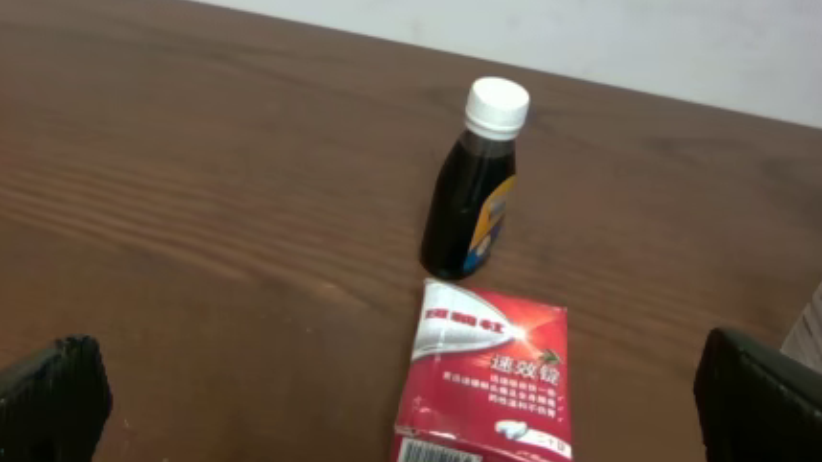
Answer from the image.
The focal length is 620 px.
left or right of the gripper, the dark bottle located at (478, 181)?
right

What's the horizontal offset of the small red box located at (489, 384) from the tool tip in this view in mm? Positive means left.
-41

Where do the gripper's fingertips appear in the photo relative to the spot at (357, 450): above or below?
above

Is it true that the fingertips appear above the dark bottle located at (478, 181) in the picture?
no

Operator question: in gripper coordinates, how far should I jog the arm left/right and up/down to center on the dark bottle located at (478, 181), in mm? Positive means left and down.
-46, 86

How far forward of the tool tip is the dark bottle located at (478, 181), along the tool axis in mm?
209

